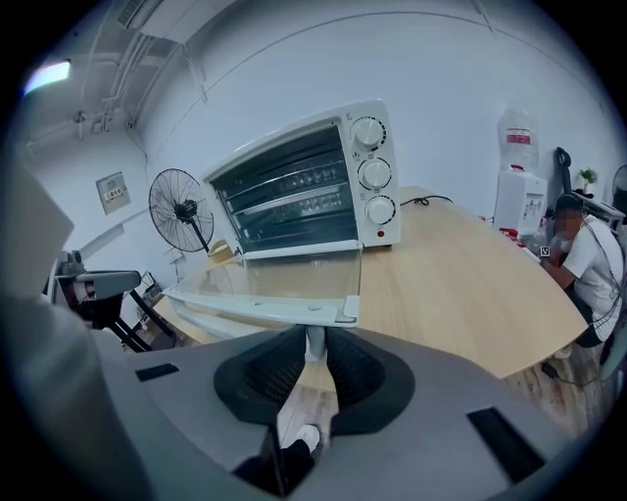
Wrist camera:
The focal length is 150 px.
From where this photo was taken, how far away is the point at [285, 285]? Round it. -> The estimated depth of the point at [285, 285] from the camera is 26 cm.
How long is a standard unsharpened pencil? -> A standard unsharpened pencil is about 19 centimetres (7.5 inches) long.
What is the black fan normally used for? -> Moving air to cool people or a room
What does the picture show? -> A wrist or gripper camera view of a white toaster oven with its door open on a light wooden table, with a black fan, a water dispenser and a seated person in the background.
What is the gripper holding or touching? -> It seems to be at the edge of the toaster oven's open door.
